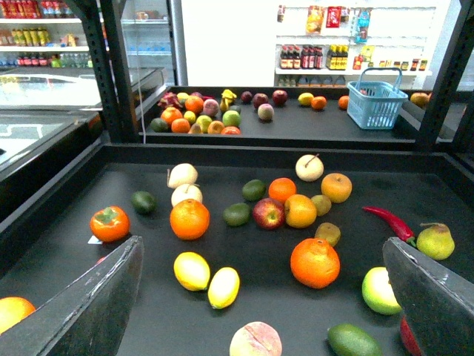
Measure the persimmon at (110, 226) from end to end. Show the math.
True size ≈ 8.4 cm
Edges: (103, 208), (116, 240)
Apparent size = √((116 − 103)² + (240 − 208)²) = 35 px
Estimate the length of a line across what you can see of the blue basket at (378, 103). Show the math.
True size ≈ 29.2 cm
Edges: (349, 98), (407, 98)
Apparent size = 407 − 349 = 58 px
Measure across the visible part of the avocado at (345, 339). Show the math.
True size ≈ 7.5 cm
Edges: (327, 339), (375, 339)
Apparent size = 375 − 327 = 48 px
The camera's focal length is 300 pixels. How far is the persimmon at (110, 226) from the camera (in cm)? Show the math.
Distance = focal length × true size ÷ apparent size = 300 × 8.4 ÷ 35 = 72.0 cm
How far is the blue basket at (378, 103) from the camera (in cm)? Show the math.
Distance = focal length × true size ÷ apparent size = 300 × 29.2 ÷ 58 = 151.0 cm
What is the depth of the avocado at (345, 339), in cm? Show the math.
Distance = focal length × true size ÷ apparent size = 300 × 7.5 ÷ 48 = 46.9 cm
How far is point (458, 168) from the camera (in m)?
0.950
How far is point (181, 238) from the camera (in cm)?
73.3
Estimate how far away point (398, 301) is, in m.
0.098
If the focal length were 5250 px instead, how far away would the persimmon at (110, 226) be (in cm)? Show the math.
Distance = focal length × true size ÷ apparent size = 5250 × 8.4 ÷ 35 = 1260.0 cm
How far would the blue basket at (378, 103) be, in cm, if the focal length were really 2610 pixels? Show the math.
Distance = focal length × true size ÷ apparent size = 2610 × 29.2 ÷ 58 = 1314.0 cm
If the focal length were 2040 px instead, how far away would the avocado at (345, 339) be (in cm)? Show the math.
Distance = focal length × true size ÷ apparent size = 2040 × 7.5 ÷ 48 = 318.8 cm
